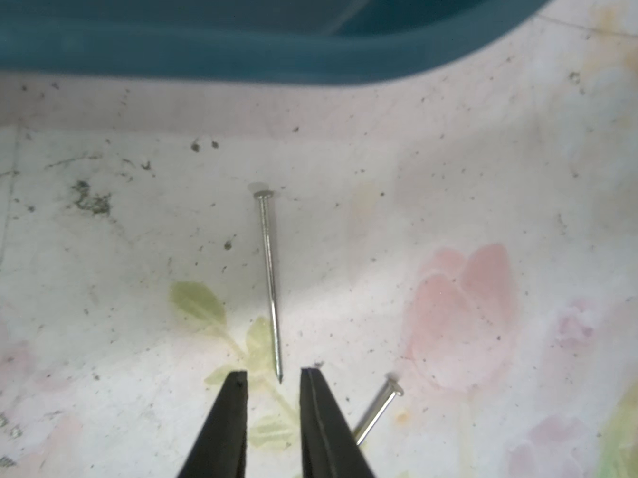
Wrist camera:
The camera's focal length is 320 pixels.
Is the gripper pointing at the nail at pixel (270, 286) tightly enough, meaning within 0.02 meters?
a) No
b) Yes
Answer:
b)
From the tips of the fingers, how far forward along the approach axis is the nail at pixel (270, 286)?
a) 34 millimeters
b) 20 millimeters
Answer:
a)
